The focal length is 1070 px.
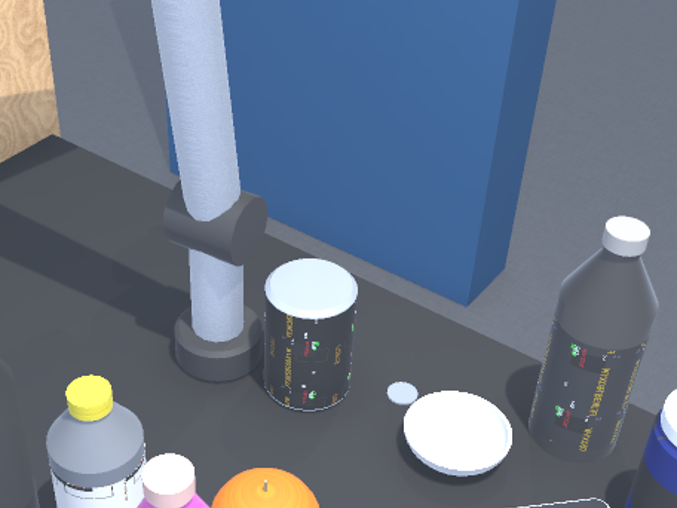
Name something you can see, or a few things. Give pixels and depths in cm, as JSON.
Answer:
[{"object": "can", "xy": [309, 333], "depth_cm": 83.4}, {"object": "bottle", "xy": [95, 471], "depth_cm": 69.5}]

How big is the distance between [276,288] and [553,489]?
265 mm

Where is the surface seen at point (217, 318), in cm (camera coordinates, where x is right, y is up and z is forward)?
(-10.1, -5.4, 88.5)

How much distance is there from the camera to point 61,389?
89.4cm

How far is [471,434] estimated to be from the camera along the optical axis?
2.876 feet

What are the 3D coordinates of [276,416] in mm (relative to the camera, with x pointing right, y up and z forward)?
(-51, -135, 885)

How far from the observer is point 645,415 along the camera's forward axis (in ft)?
2.991

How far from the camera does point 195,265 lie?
859 mm

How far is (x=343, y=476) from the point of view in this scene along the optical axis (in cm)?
83.8

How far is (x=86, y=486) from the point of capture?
2.306 ft

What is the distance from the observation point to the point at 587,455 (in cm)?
85.9

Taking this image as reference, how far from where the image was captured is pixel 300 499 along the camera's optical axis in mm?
730
